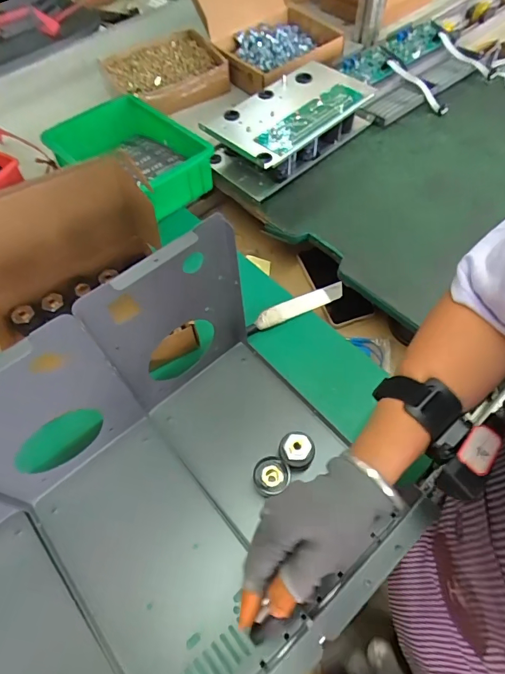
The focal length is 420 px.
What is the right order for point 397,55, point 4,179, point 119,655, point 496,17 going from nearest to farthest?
1. point 119,655
2. point 4,179
3. point 397,55
4. point 496,17

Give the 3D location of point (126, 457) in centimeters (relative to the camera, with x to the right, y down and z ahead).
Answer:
(-14.3, 13.6, 48.0)

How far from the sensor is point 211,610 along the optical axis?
1.350ft

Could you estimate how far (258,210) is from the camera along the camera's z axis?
0.662 m

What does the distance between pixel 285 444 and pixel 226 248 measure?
0.211 m

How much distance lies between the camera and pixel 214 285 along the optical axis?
1.400ft

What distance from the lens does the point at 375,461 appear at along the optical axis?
313mm

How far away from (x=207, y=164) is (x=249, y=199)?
0.277ft

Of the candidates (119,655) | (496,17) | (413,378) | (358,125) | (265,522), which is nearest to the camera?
(265,522)

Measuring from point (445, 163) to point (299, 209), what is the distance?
10.57 inches

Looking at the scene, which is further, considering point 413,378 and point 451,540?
point 451,540

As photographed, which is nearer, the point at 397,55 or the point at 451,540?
the point at 451,540

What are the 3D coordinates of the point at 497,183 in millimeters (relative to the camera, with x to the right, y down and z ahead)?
(399, -250, 691)

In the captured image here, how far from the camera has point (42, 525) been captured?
0.440 m

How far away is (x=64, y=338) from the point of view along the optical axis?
12.90 inches

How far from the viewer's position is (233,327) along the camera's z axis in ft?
1.698

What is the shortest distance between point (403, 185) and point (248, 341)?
401mm

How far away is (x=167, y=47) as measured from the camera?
809 mm

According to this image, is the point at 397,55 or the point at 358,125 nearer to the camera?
the point at 358,125

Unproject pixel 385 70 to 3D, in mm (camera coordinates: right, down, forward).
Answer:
(251, -504, 802)

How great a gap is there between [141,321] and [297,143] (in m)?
0.418

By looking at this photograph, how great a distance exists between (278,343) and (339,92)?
17.96 inches

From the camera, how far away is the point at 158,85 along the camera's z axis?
0.774 metres
